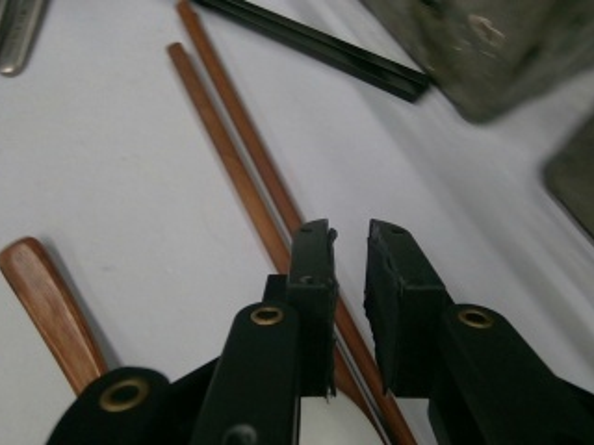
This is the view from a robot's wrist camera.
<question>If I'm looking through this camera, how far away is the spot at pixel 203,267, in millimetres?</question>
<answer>Roughly 150 millimetres from the viewpoint.</answer>
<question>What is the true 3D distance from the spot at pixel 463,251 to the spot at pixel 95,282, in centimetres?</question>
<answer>Estimated: 14 centimetres.</answer>
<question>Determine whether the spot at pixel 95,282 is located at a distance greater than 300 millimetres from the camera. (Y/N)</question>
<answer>N</answer>
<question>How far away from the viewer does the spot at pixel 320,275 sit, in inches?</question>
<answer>Its depth is about 3 inches.</answer>
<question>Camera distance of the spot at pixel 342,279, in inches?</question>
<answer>That's 6 inches.</answer>
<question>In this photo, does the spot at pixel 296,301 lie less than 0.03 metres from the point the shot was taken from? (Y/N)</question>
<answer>N</answer>
